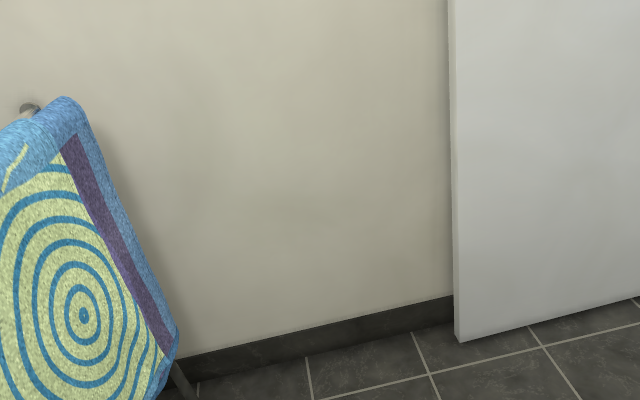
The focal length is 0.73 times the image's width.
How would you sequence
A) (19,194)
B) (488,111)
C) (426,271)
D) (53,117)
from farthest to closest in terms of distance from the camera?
(426,271)
(488,111)
(53,117)
(19,194)

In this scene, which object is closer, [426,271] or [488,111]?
[488,111]

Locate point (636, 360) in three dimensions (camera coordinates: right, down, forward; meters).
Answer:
(0.766, 0.388, 1.143)

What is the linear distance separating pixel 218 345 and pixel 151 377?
15.32 inches

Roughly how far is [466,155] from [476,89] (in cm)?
13.8

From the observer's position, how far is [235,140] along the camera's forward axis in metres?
0.971

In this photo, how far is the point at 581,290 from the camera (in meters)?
1.241

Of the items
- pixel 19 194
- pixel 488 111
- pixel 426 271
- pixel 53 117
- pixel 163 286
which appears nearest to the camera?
pixel 19 194

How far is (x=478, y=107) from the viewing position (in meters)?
0.920

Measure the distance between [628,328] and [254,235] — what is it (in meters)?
0.991

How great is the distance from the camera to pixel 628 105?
97.9 cm

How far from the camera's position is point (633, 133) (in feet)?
3.338

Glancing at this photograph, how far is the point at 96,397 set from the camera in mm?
703

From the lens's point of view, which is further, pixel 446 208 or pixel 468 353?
pixel 468 353

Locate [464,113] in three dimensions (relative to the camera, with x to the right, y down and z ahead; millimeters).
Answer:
(282, -169, 921)

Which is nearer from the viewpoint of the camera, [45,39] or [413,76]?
[45,39]

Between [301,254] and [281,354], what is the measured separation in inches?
13.17

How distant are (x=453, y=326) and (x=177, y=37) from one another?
1017mm

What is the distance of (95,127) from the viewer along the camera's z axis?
2.999 ft

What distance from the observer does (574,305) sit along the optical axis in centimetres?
126.6

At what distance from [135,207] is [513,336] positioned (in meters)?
1.006

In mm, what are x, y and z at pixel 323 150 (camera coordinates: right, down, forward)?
(7, -106, 1013)

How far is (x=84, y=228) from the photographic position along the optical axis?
2.408 feet
